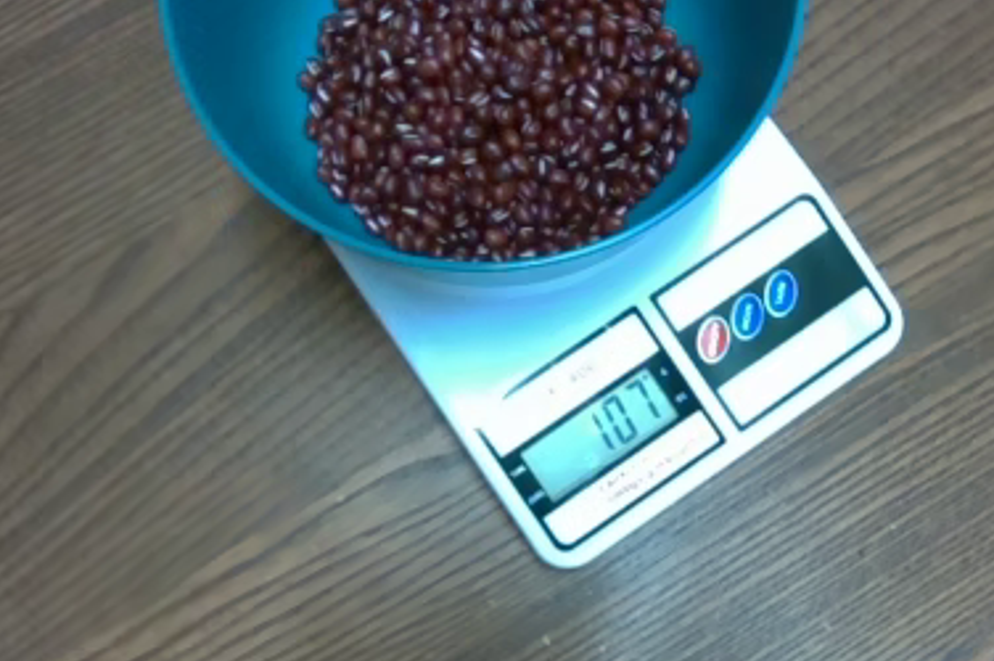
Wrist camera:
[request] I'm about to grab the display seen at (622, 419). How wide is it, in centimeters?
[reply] Approx. 2.1 centimeters
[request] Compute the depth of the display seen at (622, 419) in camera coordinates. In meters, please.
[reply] Approx. 0.290 meters
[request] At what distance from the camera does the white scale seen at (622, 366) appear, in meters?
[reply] Approx. 0.290 meters
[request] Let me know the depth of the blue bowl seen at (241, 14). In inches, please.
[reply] Approx. 9.8 inches
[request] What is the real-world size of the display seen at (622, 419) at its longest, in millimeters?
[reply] Approx. 52 millimeters
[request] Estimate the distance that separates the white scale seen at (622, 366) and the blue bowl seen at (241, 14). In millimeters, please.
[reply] Approx. 157 millimeters
